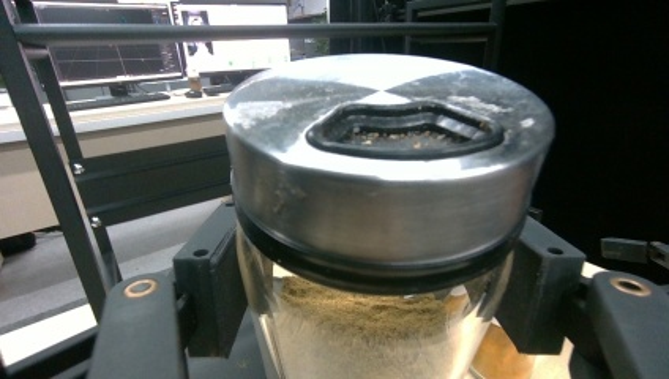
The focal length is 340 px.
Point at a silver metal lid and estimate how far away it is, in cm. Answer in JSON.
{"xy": [352, 160], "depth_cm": 5.0}
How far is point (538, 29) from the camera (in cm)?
105.0
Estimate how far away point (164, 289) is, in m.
0.066
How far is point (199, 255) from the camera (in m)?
0.074
